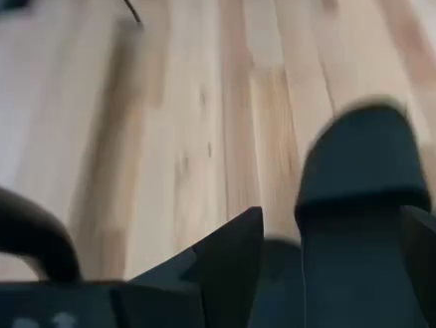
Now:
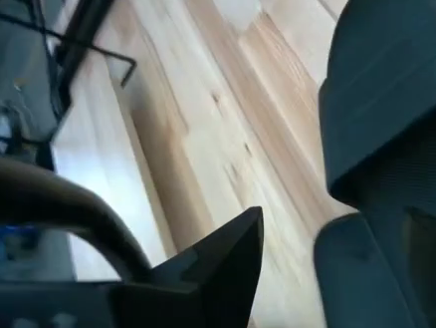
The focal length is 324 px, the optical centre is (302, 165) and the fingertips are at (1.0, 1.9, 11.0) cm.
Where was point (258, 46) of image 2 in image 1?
[264, 88]
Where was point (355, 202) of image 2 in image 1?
[302, 228]
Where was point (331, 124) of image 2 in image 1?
[314, 168]
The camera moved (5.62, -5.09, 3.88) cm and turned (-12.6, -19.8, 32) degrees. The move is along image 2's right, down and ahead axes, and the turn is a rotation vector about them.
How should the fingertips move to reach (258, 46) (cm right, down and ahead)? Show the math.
Same point in image 1: (264, 88)
Lens distortion: small
Without the rotation = (264, 88) rotated by (12.6, 19.8, -32) degrees = (314, 14)
Disparity in x = 314 - 258 = 56 px
Pixels from centre = 314 - 302 = 12 px
Depth = (focal length * move right - pixels from centre * move ahead) / disparity = (324 * 5.62 - 12 * 3.88) / 56 = (1820.88 - 46.56) / 56 = 1774.32 / 56 = 31.7 cm
Right of the camera = (x - centre x) * depth / focal length = (258 - 302) * 31.7 / 324 = -4.3 cm
Down from the camera = (y - centre y) * depth / focal length = (46 - 165) * 31.7 / 324 = -11.6 cm
Offset = (right, down, depth) - fingertips = (-4.3, -11.6, 31.7) - (1.0, 1.9, 11.0) = (-5.3, -13.5, 20.7) cm
Between the fingers? no
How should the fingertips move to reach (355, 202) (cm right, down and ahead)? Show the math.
Same point in image 1: (302, 228)
Lens distortion: small
Without the rotation = (302, 228) rotated by (12.6, 19.8, -32) degrees = (428, 119)
Disparity in y = 119 - 202 = -83 px
Pixels from centre = 119 - 165 = -46 px
Depth = (focal length * move down - pixels from centre * move ahead) / disparity = (324 * (-5.09) - (-46) * 3.88) / (-83) = (-1649.16 - (-178.48)) / (-83) = -1470.68 / (-83) = 17.7 cm
Right of the camera = (x - centre x) * depth / focal length = (355 - 302) * 17.7 / 324 = 2.9 cm
Down from the camera = (y - centre y) * depth / focal length = (202 - 165) * 17.7 / 324 = 2.0 cm
Offset = (right, down, depth) - fingertips = (2.9, 2.0, 17.7) - (1.0, 1.9, 11.0) = (1.9, 0.1, 6.7) cm
Between the fingers? no
